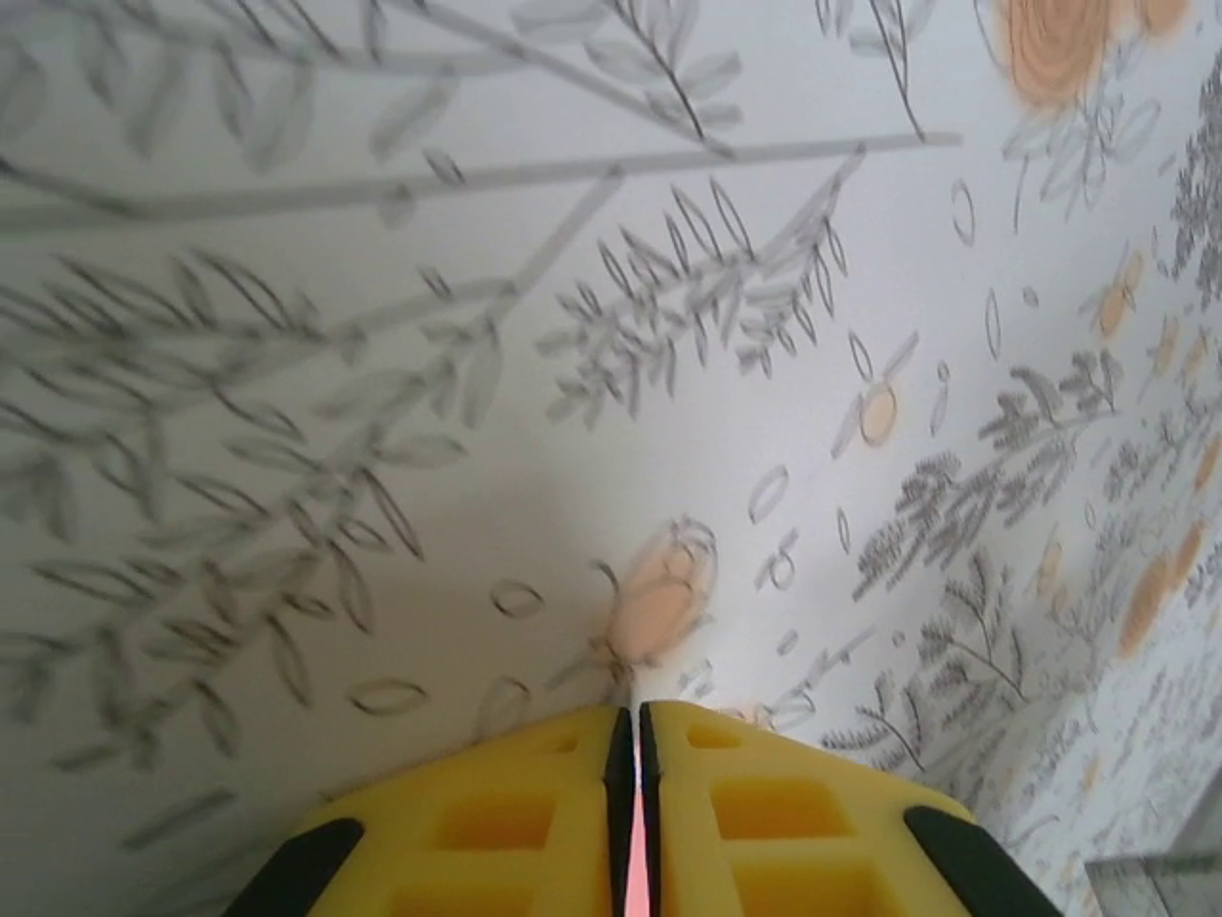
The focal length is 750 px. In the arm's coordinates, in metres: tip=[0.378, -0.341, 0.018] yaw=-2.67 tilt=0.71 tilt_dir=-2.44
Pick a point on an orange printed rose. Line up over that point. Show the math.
Orange printed rose: at (1054, 37)
Spot straight below the gripper: (624, 726)
Gap right in the image ≈ 0.088 m
Gap up in the image ≈ 0.089 m
Image right, in the arm's axes = (cos(yaw), sin(yaw)) = (cos(-2.67), sin(-2.67)) = (-0.891, -0.454)
Image up, in the arm's axes = (-sin(yaw), cos(yaw)) = (0.454, -0.891)
Move = gap right * image right + gap up * image up = 0.088 * (-0.891, -0.454) + 0.089 * (0.454, -0.891) = (-0.038, -0.119) m
New position = tip + move = (0.378, -0.341) + (-0.038, -0.119) = (0.340, -0.460) m
Length of the move = sqrt((-0.038)^2 + (-0.119)^2) = 0.125 m
Already lined up (within 0.02 m)? 0.125 >= 0.02, so no
